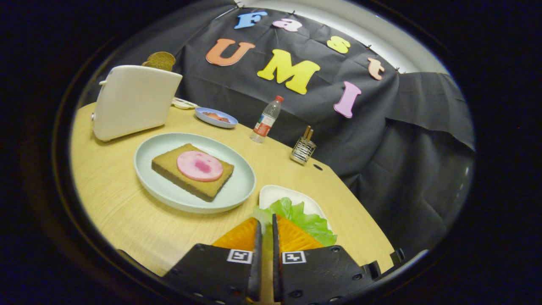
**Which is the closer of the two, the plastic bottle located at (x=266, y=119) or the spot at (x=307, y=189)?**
The spot at (x=307, y=189)

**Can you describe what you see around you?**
I see a table set with food, including bread topped with a round pink slice on a plate and some green leaves on a white dish near my gripper. A white toaster and two bottles stand further back. Colourful letters hang on a dark cloth behind the table.

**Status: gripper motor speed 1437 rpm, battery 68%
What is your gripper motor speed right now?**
1437 rpm

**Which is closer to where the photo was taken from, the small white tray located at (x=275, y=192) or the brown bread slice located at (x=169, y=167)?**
The brown bread slice

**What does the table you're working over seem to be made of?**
It seems to be made of light-coloured wood.

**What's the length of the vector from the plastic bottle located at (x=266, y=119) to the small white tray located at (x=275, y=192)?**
Approximately 38.1 cm

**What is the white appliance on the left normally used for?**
Toasting bread

